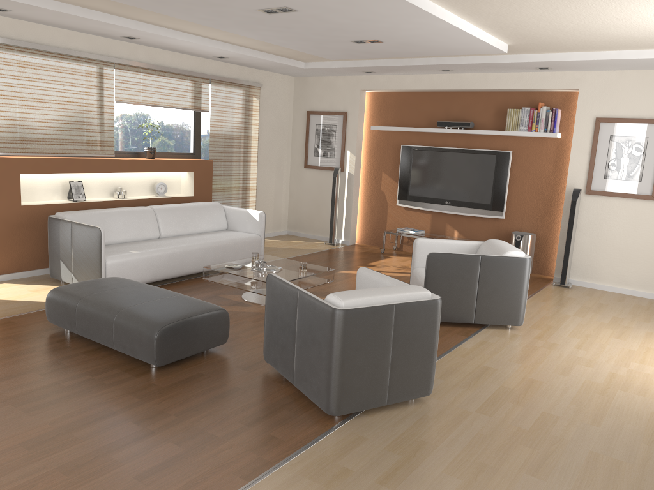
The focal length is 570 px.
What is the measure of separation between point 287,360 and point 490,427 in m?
1.25

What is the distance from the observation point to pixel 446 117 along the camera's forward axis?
7.82 meters

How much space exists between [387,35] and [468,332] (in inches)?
108

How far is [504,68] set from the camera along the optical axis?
22.0 feet

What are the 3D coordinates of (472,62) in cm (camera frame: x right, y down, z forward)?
(166, -209, 648)

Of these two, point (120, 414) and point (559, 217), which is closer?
point (120, 414)

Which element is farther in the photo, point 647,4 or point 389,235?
point 389,235

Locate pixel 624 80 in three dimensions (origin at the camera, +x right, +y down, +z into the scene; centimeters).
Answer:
(333, -184, 633)

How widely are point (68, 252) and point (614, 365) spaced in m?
4.82

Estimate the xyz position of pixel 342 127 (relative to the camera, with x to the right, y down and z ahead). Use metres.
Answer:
(0.23, -1.76, 8.48)

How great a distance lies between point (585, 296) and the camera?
6.34 metres

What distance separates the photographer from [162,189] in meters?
7.16

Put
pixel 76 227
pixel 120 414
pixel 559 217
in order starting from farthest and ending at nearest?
pixel 559 217 > pixel 76 227 > pixel 120 414

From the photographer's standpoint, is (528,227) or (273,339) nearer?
(273,339)

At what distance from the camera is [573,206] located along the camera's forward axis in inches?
258

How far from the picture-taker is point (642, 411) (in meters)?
3.51

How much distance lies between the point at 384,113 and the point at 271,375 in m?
5.56

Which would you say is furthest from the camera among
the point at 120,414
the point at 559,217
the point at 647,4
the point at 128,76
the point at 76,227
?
the point at 559,217

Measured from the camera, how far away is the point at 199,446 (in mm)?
2813

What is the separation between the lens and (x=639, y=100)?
6.27 m

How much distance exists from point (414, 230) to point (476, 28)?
3511 millimetres

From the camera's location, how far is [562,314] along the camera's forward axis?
5.57 m

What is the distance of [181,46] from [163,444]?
503 centimetres
